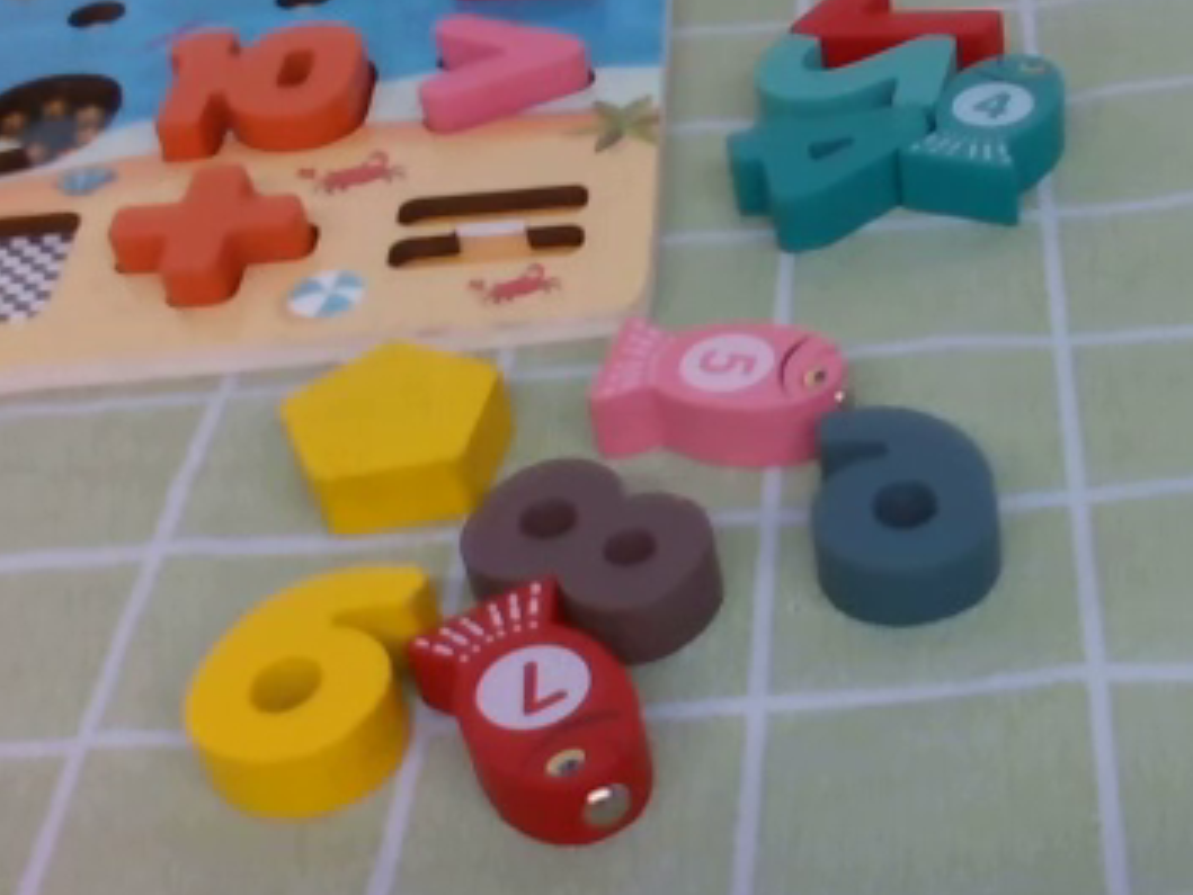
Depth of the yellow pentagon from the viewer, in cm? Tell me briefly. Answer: The yellow pentagon lies at roughly 31.6 cm from the camera.
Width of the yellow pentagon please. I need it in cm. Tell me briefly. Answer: The span of the yellow pentagon from edge to edge is 3.4 cm.
